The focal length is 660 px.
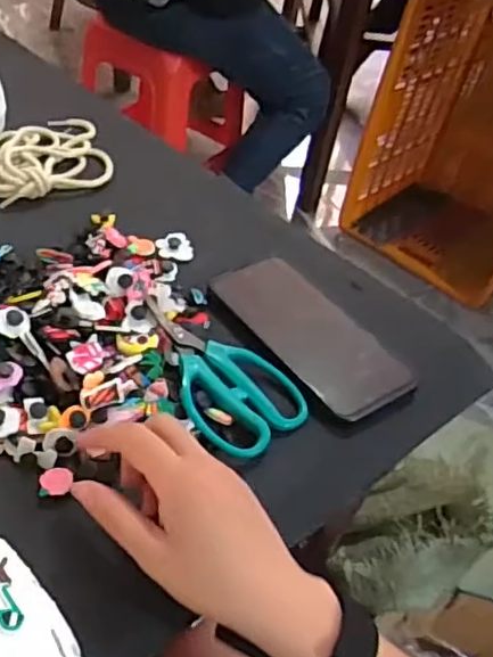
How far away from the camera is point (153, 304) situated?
479 millimetres

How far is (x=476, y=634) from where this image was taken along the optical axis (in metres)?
0.819

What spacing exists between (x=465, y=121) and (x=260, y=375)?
1777mm

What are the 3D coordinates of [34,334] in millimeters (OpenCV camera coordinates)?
(-148, 5, 437)

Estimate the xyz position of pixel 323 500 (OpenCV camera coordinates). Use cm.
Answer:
(5.3, 12.8, 48.3)

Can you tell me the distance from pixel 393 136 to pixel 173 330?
1628 millimetres

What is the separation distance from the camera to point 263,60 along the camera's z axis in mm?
1656

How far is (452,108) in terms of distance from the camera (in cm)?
205.2

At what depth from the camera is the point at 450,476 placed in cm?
75.9

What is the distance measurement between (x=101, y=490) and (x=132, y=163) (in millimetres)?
441

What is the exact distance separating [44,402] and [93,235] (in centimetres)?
18.9

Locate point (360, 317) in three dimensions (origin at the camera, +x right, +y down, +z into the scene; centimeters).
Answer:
(8.7, -0.5, 56.4)

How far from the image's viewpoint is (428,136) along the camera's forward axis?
6.851 feet

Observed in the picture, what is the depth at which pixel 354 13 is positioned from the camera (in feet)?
5.574

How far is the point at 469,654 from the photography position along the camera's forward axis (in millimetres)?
839

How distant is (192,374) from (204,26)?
128.3 cm

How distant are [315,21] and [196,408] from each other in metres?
2.149

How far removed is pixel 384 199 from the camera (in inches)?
78.62
